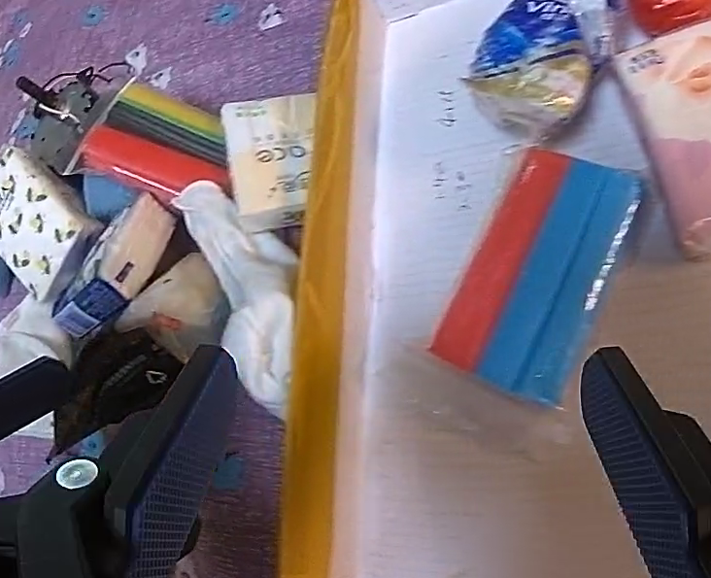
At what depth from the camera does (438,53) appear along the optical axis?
25.9 cm

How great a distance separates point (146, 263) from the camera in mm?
261

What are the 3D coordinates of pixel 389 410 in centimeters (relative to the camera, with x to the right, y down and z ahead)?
(1.2, 4.6, 22.0)

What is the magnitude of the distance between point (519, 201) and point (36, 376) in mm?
179

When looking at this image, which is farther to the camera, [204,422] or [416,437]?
[416,437]

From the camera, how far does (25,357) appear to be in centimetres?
29.0

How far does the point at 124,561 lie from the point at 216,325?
164 millimetres

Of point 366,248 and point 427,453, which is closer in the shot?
point 427,453

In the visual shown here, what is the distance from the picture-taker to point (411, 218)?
0.24 meters

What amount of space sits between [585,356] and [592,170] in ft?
0.20

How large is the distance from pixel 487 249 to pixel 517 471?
0.08m

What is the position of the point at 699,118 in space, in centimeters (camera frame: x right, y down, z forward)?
(11.0, -5.2, 16.2)

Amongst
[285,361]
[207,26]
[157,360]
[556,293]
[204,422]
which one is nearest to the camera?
[204,422]

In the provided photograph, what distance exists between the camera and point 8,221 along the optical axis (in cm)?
28.7

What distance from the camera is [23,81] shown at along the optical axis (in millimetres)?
289

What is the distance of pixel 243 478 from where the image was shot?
0.24 metres

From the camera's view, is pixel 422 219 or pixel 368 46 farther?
pixel 368 46

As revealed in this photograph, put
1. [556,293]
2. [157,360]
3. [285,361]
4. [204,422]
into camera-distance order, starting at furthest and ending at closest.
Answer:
[157,360] → [285,361] → [556,293] → [204,422]

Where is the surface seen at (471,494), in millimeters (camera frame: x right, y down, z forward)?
(38, 72, 194)

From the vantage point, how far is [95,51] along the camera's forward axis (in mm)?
423

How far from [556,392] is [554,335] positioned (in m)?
0.02

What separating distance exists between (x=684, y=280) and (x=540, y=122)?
0.239 feet

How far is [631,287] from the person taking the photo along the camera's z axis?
186mm
